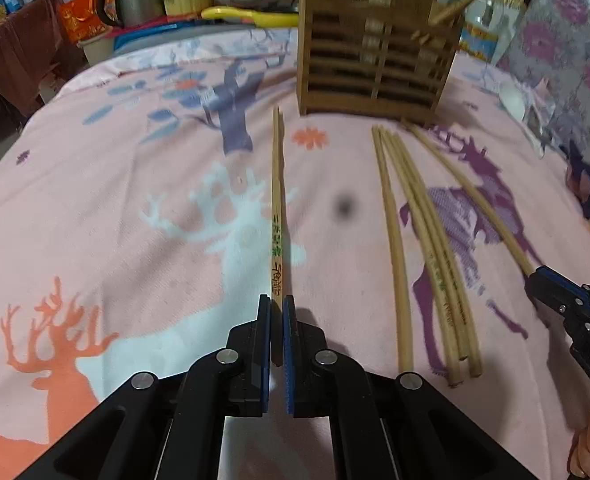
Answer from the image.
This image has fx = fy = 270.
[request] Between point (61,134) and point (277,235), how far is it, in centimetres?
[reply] approximately 28.6 cm
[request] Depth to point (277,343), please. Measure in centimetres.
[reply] approximately 11.6 cm
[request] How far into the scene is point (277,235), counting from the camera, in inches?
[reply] approximately 6.1 in
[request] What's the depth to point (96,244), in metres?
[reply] approximately 0.141 m
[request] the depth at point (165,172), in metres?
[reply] approximately 0.178 m
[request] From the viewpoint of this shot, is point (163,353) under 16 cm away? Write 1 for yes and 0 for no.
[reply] 1
